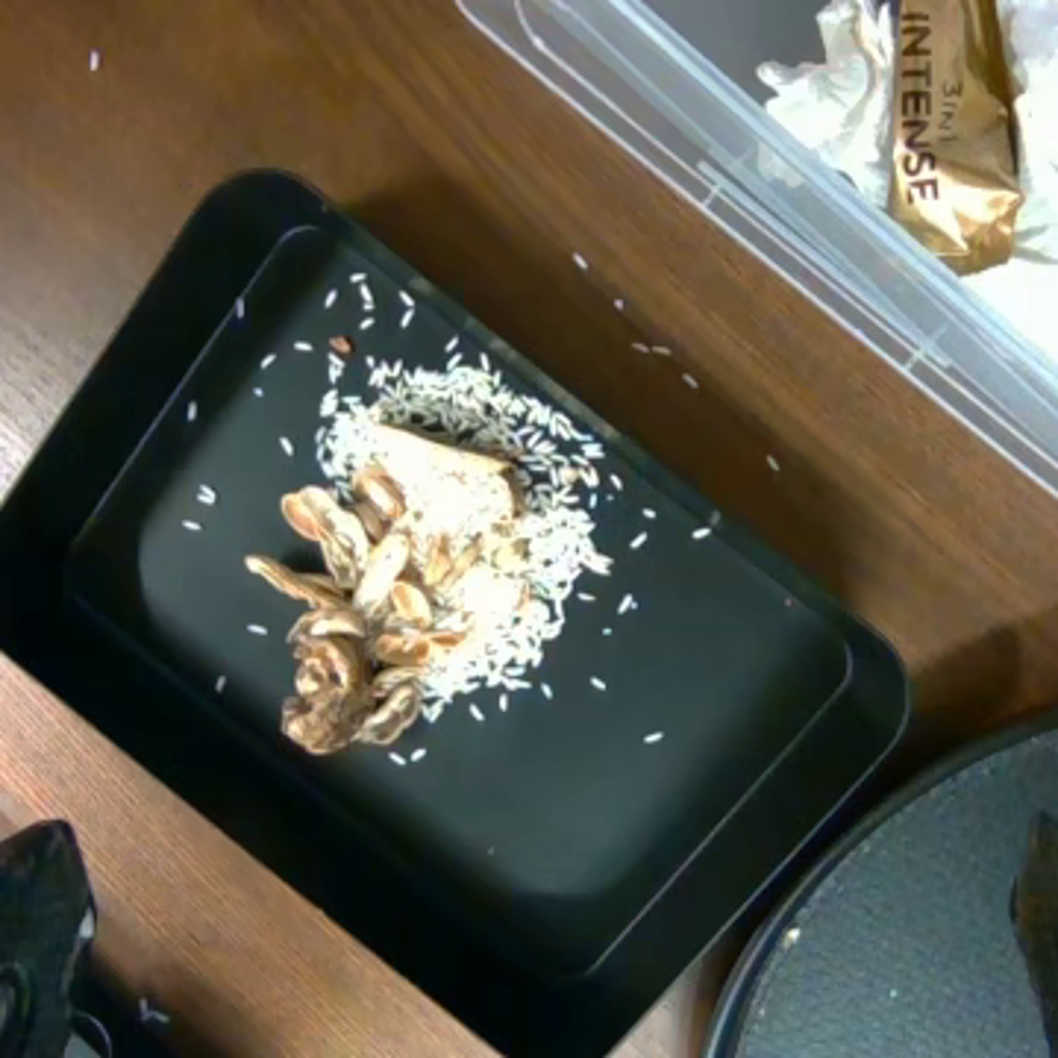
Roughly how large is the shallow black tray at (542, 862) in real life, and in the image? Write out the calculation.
Actual span ≈ 28.2 cm
Edges: (95, 373), (754, 895)
Span in the image = √((754 - 95)² + (895 - 373)²) = 841 px
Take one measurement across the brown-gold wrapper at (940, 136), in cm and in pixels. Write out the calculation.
Actual span ≈ 3.4 cm
Edges: (894, 136), (1012, 136)
Span in the image = 1012 - 894 = 118 px
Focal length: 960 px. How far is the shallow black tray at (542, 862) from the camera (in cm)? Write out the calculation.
Distance = focal length · actual span / span in the image = 960 · 28.2 / 841 = 32.2 cm
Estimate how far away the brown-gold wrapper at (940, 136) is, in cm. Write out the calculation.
Distance = focal length · actual span / span in the image = 960 · 3.4 / 118 = 27.7 cm
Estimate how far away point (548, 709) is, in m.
0.34
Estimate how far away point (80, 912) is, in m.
0.09
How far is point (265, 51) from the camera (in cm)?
32.6
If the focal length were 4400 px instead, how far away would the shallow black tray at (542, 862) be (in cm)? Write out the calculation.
Distance = focal length · actual span / span in the image = 4400 · 28.2 / 841 = 147.5 cm
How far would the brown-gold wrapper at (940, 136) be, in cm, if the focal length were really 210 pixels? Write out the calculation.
Distance = focal length · actual span / span in the image = 210 · 3.4 / 118 = 6.1 cm
